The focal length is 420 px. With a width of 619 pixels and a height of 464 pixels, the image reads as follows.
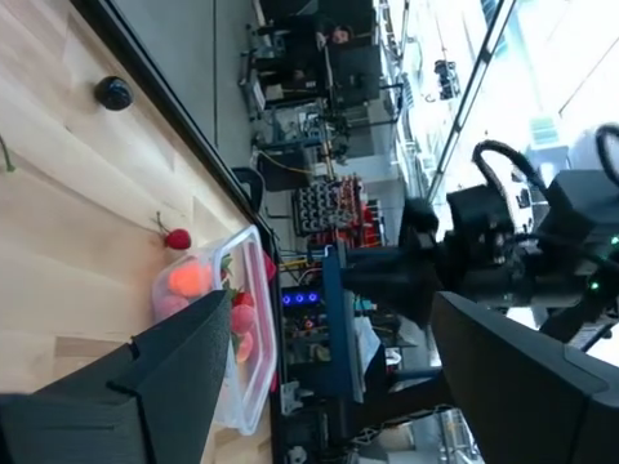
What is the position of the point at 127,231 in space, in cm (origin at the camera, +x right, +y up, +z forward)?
(-14.6, 0.0, 32.8)

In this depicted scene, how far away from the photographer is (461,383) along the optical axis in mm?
92

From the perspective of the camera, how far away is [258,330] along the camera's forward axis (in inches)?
21.89

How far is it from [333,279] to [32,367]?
0.943 meters

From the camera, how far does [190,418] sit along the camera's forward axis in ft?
0.250

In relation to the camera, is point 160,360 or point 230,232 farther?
point 230,232

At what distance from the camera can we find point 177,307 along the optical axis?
0.358m

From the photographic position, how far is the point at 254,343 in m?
0.547

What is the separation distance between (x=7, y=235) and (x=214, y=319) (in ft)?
0.606

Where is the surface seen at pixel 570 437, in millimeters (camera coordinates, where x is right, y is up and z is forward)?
(38, -30, 62)

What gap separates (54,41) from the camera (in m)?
0.269

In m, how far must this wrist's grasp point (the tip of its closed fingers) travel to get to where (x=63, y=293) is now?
0.208

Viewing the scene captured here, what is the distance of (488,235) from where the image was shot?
0.337 metres

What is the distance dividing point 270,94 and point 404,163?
1.641 meters

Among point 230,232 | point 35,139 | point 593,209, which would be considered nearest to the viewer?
point 35,139

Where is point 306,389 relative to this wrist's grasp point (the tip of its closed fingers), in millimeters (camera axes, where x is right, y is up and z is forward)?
(-14, -332, 817)

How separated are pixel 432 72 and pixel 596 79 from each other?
160.3 centimetres

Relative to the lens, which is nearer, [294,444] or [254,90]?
[294,444]

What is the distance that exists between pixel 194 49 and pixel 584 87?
3.118 m

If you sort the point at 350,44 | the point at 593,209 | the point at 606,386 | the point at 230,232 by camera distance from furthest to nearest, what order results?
the point at 350,44 → the point at 230,232 → the point at 593,209 → the point at 606,386

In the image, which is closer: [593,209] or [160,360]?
[160,360]

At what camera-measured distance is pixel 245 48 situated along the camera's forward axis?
4.450 meters

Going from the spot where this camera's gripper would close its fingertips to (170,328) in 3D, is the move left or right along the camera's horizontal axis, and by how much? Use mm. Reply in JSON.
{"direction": "left", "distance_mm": 33}

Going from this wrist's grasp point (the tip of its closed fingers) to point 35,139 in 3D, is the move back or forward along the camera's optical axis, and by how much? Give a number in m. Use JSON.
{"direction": "forward", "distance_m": 0.132}

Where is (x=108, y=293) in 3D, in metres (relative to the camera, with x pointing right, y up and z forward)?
(-0.144, -0.044, 0.294)

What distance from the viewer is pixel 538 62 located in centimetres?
400.1

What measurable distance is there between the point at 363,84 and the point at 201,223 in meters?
4.005
